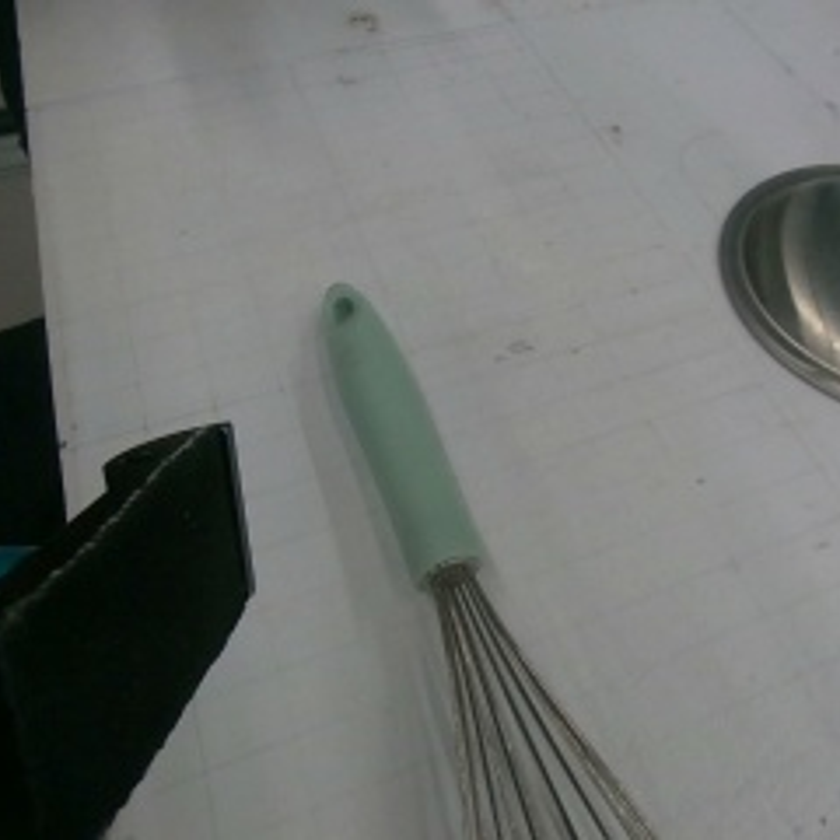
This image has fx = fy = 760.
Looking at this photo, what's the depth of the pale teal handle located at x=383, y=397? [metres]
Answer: Around 0.25 metres.
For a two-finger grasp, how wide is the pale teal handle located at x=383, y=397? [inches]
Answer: Around 1 inch.
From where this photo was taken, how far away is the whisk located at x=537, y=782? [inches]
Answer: Around 8 inches.
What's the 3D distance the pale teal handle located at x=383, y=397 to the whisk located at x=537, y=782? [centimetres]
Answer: Around 12 centimetres.
